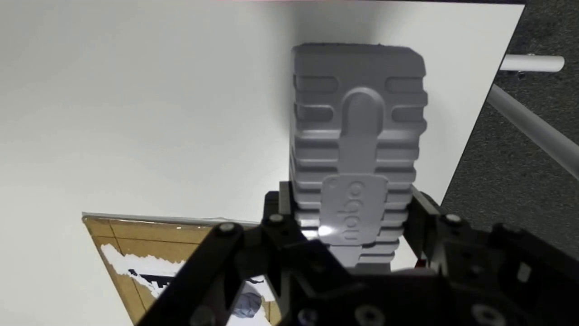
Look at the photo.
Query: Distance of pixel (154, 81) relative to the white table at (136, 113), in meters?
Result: Looks like 0.031 m.
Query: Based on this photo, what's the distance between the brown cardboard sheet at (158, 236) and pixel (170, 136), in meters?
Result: My estimate is 0.111 m.
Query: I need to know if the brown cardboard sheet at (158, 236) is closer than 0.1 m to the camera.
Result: no
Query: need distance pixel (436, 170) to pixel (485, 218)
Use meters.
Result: I'd say 1.163 m.
